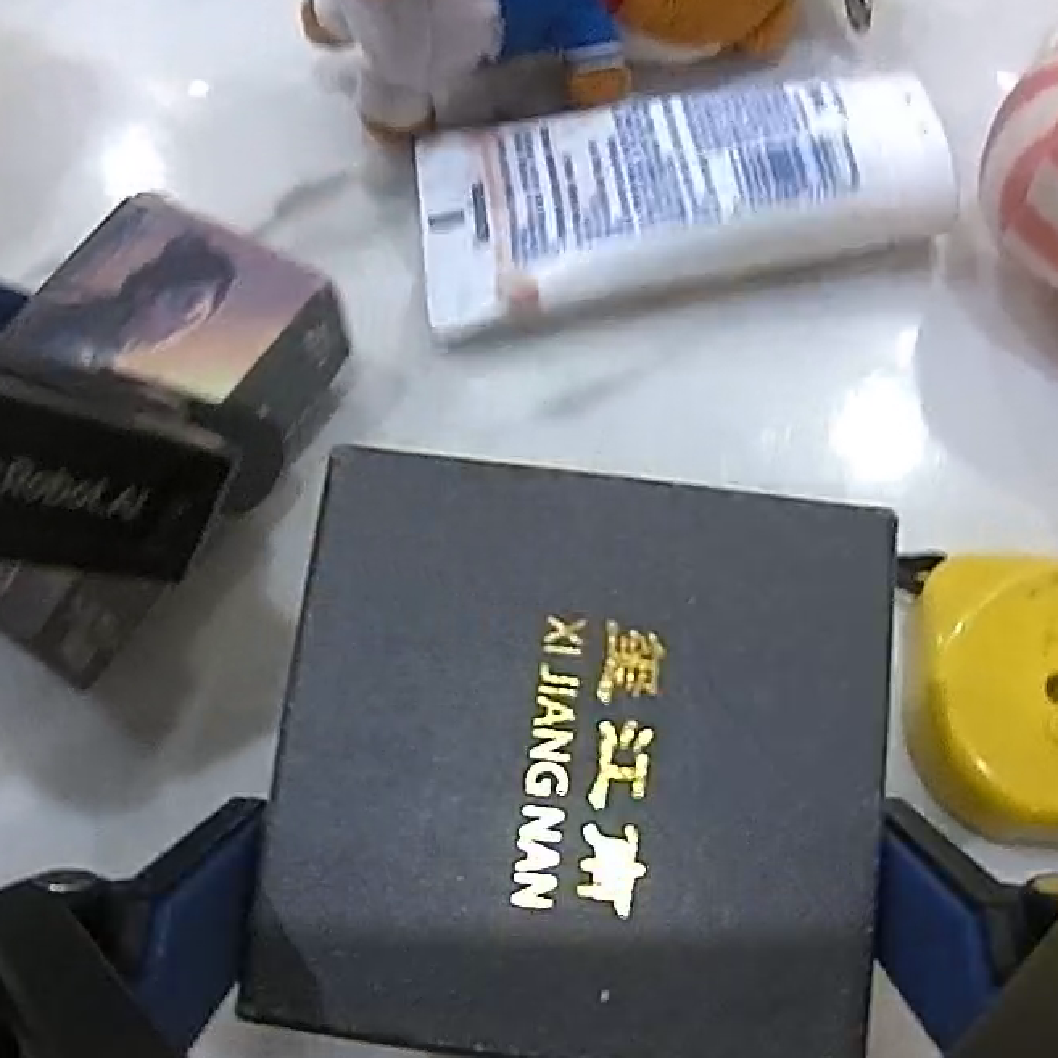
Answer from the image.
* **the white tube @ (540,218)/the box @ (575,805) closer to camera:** the box
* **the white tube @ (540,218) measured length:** 111 mm
